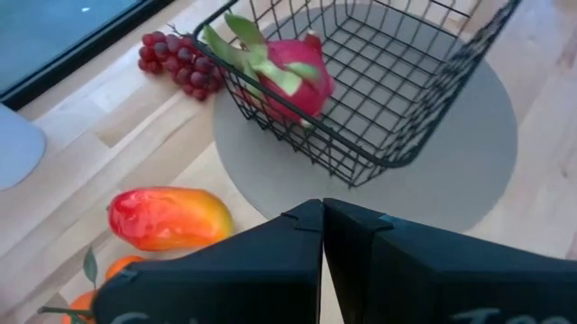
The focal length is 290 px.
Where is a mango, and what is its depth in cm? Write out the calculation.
Position in the image: (169, 217)
Opposite edges: (108, 222), (230, 214)
Apparent size = sqrt((230 - 108)**2 + (222 - 214)**2) = 122 px
Actual size ~ 11.3 cm
Distance from the camera = focal length * actual size / apparent size = 290 * 11.3 / 122 = 26.9 cm
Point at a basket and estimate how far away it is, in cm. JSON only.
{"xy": [397, 135], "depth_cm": 36.2}
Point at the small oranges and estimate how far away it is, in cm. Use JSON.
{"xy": [81, 305], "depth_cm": 25.0}
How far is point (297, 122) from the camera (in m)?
0.315
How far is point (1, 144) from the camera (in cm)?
30.9
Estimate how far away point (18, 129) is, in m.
0.330
